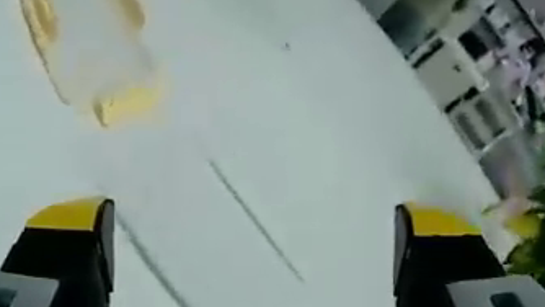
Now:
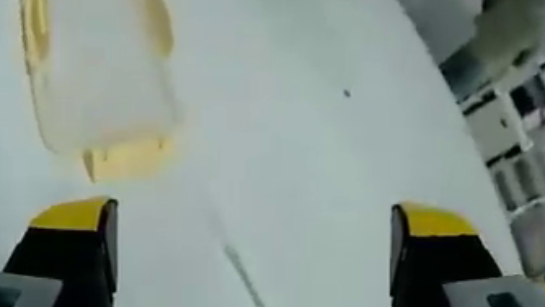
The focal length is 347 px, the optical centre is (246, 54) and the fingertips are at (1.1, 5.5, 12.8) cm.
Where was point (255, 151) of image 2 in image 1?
[222, 95]
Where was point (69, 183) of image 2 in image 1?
[87, 128]
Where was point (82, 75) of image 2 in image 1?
[81, 50]
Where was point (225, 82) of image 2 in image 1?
[189, 46]
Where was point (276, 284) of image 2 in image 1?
[259, 194]
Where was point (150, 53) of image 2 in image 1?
[127, 28]
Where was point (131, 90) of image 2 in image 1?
[119, 57]
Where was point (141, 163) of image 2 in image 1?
[139, 108]
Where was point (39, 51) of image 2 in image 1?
[48, 34]
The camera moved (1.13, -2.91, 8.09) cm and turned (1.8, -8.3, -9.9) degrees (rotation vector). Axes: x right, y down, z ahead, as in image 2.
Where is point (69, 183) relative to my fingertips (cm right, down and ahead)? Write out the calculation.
In image 1: (87, 128)
Lens distortion: too large to triangulate
Depth ≈ 17.4 cm
Right of the camera ≈ -10.4 cm
Down from the camera ≈ 7.6 cm
Offset = (right, down, depth) − fingertips = (-10.4, 7.6, 17.4) − (1.1, 5.5, 12.8) = (-11.5, 2.1, 4.6) cm
Would the fingertips close on that exact spot? no
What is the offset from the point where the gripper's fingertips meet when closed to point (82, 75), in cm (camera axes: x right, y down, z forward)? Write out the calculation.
In image 1: (81, 50)
Lens distortion: significant, but it mostly cancels in the depth
Corrected for the turn = (81, 50) rotated by (-1.8, 8.3, 9.9) degrees = (141, 38)
Disparity in x = 141 − 82 = 59 px
Pixels from centre = 141 − 246 = -105 px
Depth = (focal length × move right − pixels from centre × move ahead) / disparity = (347 × 1.13 − (-105) × 8.09) / 59 = (392.11 − (-849.45)) / 59 = 1241.56 / 59 = 21.0 cm
Right of the camera ≈ -10.8 cm
Down from the camera ≈ 1.4 cm
Offset = (right, down, depth) − fingertips = (-10.8, 1.4, 21.0) − (1.1, 5.5, 12.8) = (-11.9, -4.1, 8.2) cm
Would the fingertips close on that exact spot? no
